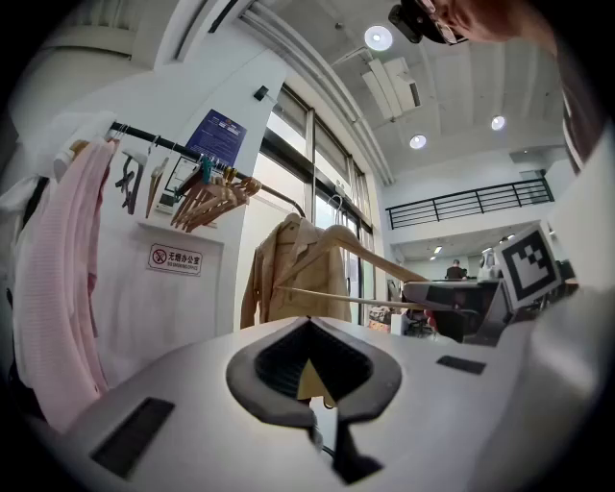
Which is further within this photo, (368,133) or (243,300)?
(368,133)

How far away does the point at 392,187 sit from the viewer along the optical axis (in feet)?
13.303

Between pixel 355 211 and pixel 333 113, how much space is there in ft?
7.354

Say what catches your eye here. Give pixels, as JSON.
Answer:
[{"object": "held hanger", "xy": [356, 245]}, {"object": "beige jacket", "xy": [292, 269]}]

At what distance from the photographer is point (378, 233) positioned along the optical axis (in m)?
3.384

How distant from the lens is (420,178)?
144.14 inches

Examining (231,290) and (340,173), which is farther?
(340,173)

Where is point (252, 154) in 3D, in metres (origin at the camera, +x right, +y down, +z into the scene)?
(-0.391, -0.653, 0.900)

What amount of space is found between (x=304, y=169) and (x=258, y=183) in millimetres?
1641

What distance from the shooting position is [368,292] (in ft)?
9.656

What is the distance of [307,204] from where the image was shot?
180.2 centimetres

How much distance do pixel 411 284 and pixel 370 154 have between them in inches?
178.01

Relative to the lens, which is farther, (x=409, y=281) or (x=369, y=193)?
(x=369, y=193)

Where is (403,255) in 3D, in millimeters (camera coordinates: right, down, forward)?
(3507, 350, 4737)

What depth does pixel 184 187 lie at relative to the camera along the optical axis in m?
0.401

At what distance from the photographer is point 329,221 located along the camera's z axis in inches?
86.66

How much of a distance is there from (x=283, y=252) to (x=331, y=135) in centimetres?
352.7

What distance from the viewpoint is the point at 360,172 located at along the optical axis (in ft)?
12.677
